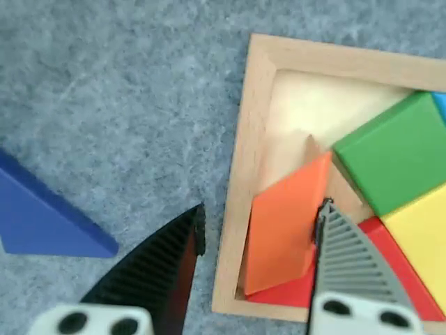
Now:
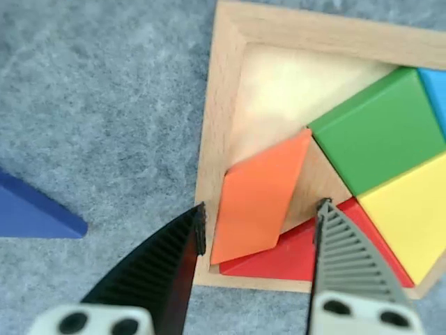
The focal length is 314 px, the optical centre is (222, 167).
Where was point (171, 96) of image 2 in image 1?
[206, 119]
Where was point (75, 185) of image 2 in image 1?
[111, 205]
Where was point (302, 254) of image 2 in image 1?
hidden
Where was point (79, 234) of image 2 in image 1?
[110, 254]
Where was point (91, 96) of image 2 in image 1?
[135, 119]
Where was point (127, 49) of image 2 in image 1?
[171, 77]
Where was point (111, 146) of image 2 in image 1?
[148, 166]
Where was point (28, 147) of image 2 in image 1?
[73, 166]
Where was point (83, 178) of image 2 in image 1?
[120, 197]
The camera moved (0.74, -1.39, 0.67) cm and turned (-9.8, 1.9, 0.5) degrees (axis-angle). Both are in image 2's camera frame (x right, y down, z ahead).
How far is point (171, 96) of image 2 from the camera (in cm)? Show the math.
Same point in image 1: (206, 119)
Lens distortion: small
Corrected for the turn = (206, 119) rotated by (9.8, -1.9, -0.5) degrees = (194, 62)
Disparity in y = 62 - 96 = -34 px
Pixels from centre = 62 - 167 = -105 px
Depth = (focal length · move down - pixels from centre · move ahead) / disparity = (314 · (-1.39) - (-105) · 0.67) / (-34) = (-436.46 - (-70.35)) / (-34) = -366.11 / (-34) = 10.8 cm
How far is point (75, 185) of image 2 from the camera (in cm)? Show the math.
Same point in image 1: (111, 205)
Lens distortion: small
Corrected for the turn = (111, 205) rotated by (9.8, -1.9, -0.5) degrees = (100, 152)
Disparity in y = 152 - 185 = -33 px
Pixels from centre = 152 - 167 = -15 px
Depth = (focal length · move down - pixels from centre · move ahead) / disparity = (314 · (-1.39) - (-15) · 0.67) / (-33) = (-436.46 - (-10.05)) / (-33) = -426.41 / (-33) = 12.9 cm
